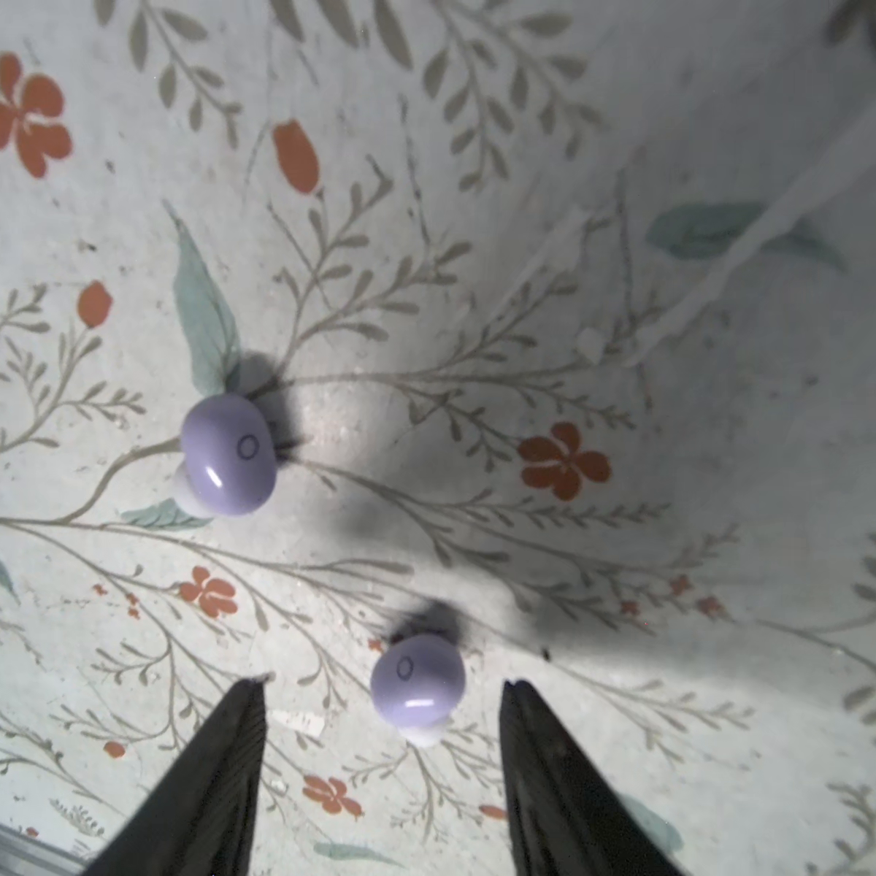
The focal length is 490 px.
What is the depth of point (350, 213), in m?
0.076
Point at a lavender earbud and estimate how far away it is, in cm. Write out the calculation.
Position in the image: (226, 476)
Edges: (224, 394), (224, 515)
Size in the image = 515 − 394 = 121 px
Actual size ≈ 2.0 cm
Distance from the camera = focal length × actual size ÷ size in the image = 490 × 2.0 ÷ 121 = 8.1 cm
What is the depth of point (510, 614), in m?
0.101
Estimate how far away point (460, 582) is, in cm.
10.1
